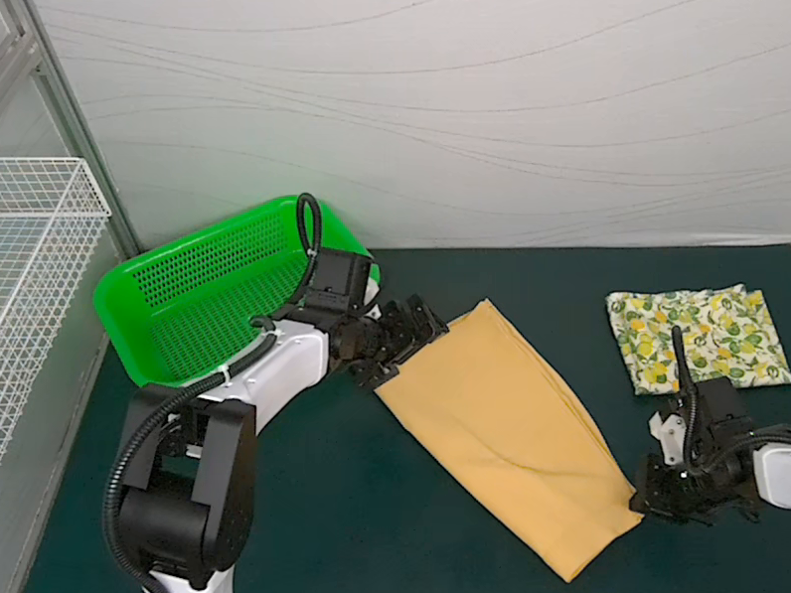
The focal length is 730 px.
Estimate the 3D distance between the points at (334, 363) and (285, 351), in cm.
9.8
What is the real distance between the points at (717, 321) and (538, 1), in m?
0.544
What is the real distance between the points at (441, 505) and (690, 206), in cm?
66.1
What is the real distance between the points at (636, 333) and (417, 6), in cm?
55.6
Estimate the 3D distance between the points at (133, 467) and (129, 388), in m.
0.500
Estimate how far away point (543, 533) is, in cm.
89.5
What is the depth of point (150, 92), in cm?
103.2
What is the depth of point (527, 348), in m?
1.097
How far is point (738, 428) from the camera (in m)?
0.768
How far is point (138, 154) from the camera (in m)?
1.119
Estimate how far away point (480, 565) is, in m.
0.900
